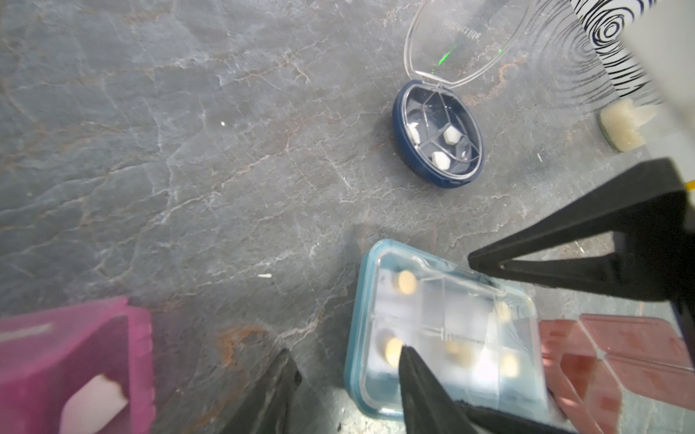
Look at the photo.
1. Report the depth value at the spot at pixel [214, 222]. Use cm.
about 10.5 cm
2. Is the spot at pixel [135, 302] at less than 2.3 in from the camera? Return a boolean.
false
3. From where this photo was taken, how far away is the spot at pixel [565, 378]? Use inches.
about 5.7 in
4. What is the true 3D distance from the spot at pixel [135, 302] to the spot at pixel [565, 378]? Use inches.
about 8.8 in
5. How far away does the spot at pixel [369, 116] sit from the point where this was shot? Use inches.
about 6.3 in
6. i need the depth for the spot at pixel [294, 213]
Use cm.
about 12.1 cm
